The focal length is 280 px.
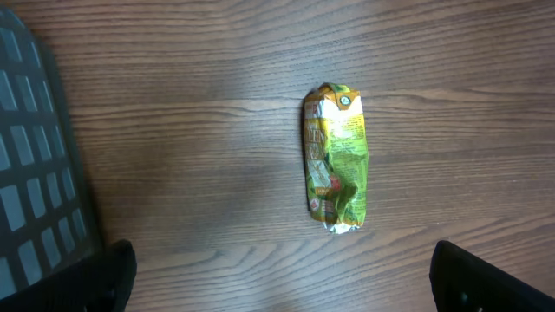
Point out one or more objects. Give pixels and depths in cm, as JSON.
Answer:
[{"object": "green packet", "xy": [336, 160], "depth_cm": 25.9}]

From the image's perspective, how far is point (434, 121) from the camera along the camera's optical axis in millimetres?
322

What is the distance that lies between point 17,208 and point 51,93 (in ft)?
0.405

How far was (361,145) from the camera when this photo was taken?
0.854 ft

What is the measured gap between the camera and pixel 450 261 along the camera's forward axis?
7.8 cm

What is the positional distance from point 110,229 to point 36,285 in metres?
0.259

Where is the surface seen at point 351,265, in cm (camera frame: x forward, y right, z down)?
(33.2, 8.6, 12.9)

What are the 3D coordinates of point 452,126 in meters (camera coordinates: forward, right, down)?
(0.326, 0.202, -0.036)

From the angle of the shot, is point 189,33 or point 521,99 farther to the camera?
point 521,99

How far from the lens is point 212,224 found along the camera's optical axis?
0.304 m

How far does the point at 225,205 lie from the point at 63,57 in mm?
211

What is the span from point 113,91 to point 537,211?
518mm

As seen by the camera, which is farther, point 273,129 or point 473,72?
point 473,72

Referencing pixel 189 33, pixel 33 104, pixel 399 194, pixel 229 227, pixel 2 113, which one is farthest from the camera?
pixel 399 194

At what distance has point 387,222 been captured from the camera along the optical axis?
33.1cm

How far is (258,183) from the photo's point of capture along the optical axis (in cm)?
30.5

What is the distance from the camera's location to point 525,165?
34.5 cm

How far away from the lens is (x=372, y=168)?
320 millimetres
